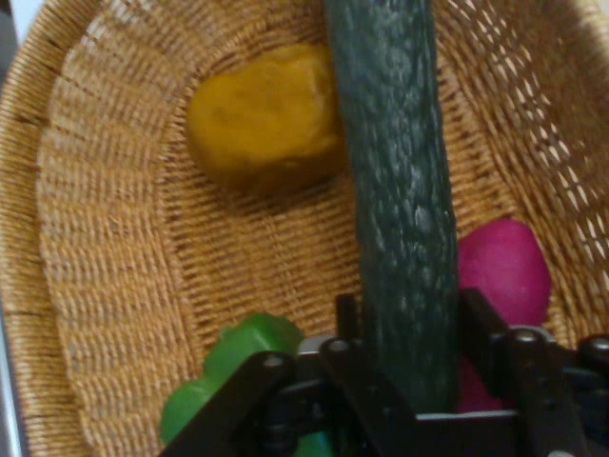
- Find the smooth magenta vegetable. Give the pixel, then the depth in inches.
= (504, 268), 8.2 inches
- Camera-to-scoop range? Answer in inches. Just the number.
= No scoop in view
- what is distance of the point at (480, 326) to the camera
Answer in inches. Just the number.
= 5.9
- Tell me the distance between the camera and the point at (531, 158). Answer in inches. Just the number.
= 9.8
